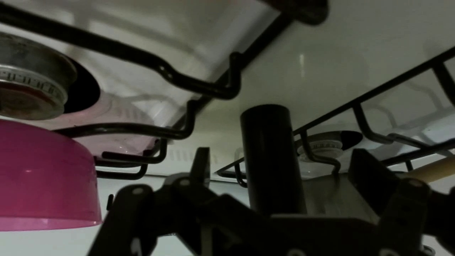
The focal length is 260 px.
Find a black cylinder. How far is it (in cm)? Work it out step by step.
Pixel: (275, 189)
Opposite edges: (245, 164), (297, 157)
Apparent size = √((297 - 245)² + (164 - 157)²) = 52 px
True size ≈ 3.8 cm
Distance from the camera = focal length × true size / apparent size = 260 × 3.8 / 52 = 19.0 cm
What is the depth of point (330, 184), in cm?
27.2
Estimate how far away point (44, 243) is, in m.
0.278
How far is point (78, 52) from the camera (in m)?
0.166
